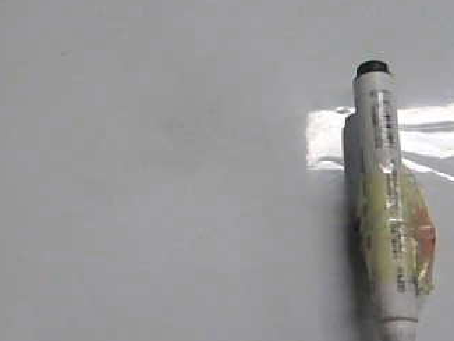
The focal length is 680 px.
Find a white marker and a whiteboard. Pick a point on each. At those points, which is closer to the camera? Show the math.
White marker: at (392, 233), depth ≈ 25.0 cm
Whiteboard: at (46, 156), depth ≈ 29.3 cm
Compare the depths: 25.0 < 29.3
Closer to the camera: white marker
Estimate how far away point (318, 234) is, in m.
0.276
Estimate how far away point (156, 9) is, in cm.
31.7
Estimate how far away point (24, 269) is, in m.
0.276
